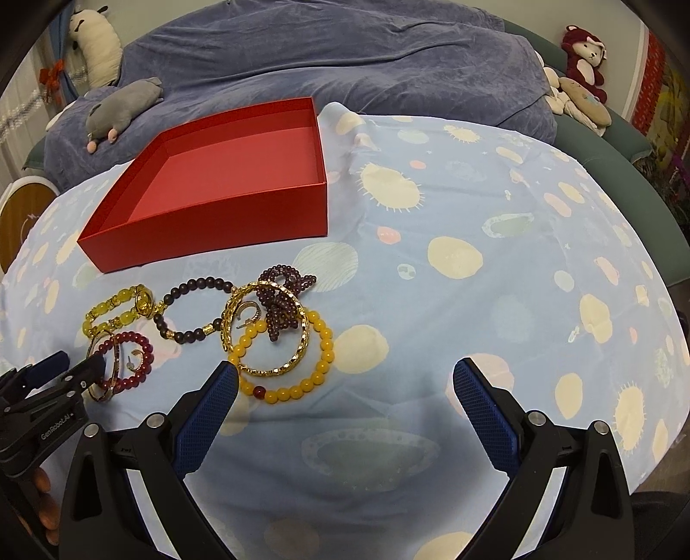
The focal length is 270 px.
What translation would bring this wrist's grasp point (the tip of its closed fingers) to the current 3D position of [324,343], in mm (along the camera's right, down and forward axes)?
(-14, -6, 24)

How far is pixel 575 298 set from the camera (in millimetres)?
174

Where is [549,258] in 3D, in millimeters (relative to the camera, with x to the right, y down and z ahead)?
(191, -30, 198)

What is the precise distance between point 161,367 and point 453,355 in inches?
7.60

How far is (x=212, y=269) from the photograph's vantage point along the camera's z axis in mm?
189

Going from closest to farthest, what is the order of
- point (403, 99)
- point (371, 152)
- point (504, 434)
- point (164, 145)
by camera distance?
point (504, 434) < point (371, 152) < point (164, 145) < point (403, 99)

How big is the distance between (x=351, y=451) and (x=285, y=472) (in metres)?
0.04

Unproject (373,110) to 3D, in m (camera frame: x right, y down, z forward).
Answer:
(0.085, -0.564, 0.698)

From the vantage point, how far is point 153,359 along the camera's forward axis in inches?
5.81

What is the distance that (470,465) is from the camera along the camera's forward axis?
0.374 ft

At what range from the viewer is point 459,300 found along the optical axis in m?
0.17

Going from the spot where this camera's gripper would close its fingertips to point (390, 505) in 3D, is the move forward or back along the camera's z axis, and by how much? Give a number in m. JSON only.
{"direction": "back", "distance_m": 0.025}

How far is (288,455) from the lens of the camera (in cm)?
12.1

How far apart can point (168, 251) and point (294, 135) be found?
0.23m

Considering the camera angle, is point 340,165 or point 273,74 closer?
point 340,165

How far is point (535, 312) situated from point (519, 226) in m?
0.10

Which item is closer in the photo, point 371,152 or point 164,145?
point 371,152

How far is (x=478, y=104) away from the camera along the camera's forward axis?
0.69 metres

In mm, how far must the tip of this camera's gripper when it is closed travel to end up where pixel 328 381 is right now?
24

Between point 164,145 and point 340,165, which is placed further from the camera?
point 164,145

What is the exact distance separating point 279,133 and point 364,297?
289 millimetres

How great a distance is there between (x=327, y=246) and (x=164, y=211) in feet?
0.42

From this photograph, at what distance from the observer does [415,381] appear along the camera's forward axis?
14.5cm

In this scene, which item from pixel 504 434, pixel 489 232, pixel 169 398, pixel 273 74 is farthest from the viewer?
pixel 273 74

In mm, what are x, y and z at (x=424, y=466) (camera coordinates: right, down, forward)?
(42, 95, 116)

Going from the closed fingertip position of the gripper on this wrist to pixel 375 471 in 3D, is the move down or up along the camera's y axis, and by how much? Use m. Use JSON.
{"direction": "down", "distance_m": 0.058}

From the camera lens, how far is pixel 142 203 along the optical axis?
9.77 inches
